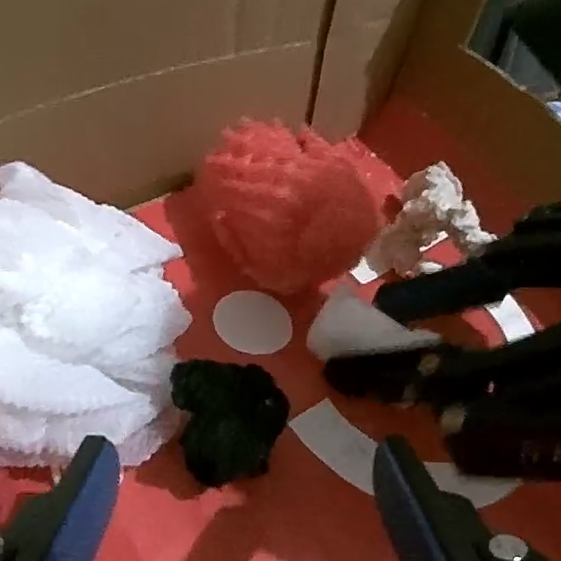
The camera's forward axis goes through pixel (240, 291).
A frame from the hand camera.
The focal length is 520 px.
**Find the black pompom in the camera frame (x right, y down, z forward) and report its coordinates in millimetres.**
(-1, 29, 150)

